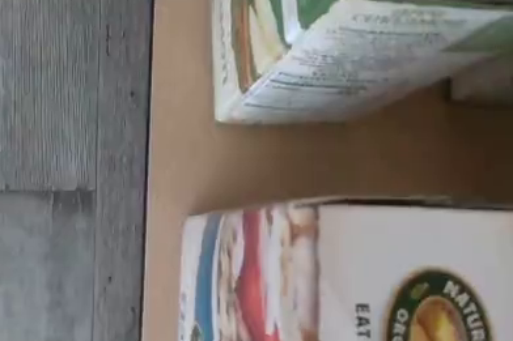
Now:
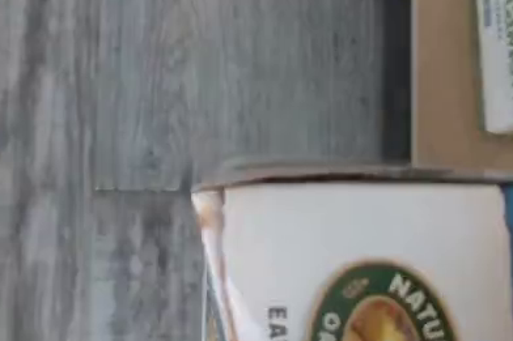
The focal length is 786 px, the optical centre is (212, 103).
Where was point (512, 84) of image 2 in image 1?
[222, 69]
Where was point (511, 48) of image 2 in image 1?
[220, 33]
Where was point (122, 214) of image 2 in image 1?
out of view
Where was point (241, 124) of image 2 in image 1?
[5, 120]
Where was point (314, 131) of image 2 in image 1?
[82, 127]
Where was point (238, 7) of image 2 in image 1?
out of view
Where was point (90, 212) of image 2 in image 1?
out of view
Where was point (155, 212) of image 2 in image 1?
out of view
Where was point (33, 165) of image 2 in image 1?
out of view
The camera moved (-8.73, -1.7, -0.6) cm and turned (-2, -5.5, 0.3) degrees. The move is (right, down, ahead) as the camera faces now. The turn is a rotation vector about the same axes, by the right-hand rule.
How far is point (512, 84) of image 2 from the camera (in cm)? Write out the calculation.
Same point in image 1: (222, 69)
Lens distortion: small
Corrected for the turn = (222, 69) rotated by (2, 5.5, -0.3) degrees = (298, 41)
Parallax in x = 298 - 512 = -214 px
Pixels from centre = 298 - 212 = 86 px
Depth = (focal length * move right - pixels from centre * move ahead) / parallax = (786 * (-8.73) - 86 * (-0.6)) / (-214) = (-6861.78 - (-51.6)) / (-214) = -6810.18 / (-214) = 31.8 cm
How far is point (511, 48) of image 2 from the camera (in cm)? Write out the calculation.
Same point in image 1: (220, 33)
Lens distortion: small
Corrected for the turn = (220, 33) rotated by (2, 5.5, -0.3) degrees = (296, 5)
Parallax in x = 296 - 511 = -215 px
Pixels from centre = 296 - 212 = 84 px
Depth = (focal length * move right - pixels from centre * move ahead) / parallax = (786 * (-8.73) - 84 * (-0.6)) / (-215) = (-6861.78 - (-50.4)) / (-215) = -6811.38 / (-215) = 31.7 cm
